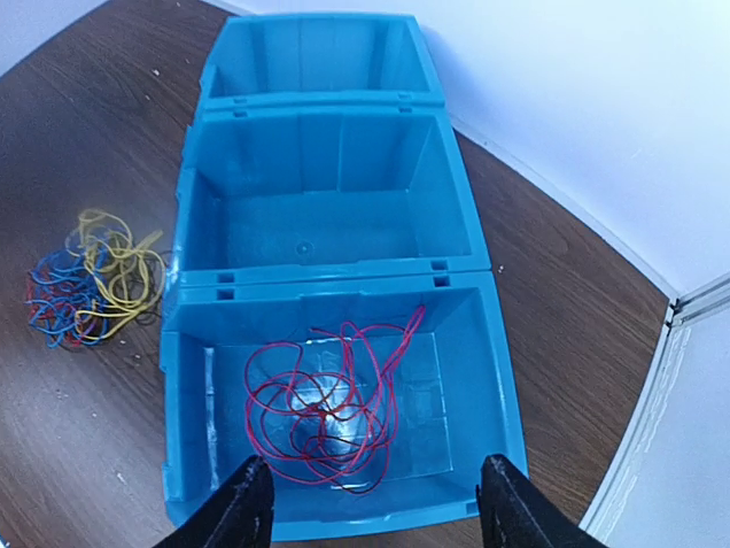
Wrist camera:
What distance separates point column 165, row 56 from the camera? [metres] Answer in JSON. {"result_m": 0.463}
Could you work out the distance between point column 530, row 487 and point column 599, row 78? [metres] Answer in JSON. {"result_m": 0.397}
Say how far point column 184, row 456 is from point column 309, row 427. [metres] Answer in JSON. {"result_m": 0.105}
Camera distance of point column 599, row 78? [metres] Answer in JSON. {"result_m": 0.310}
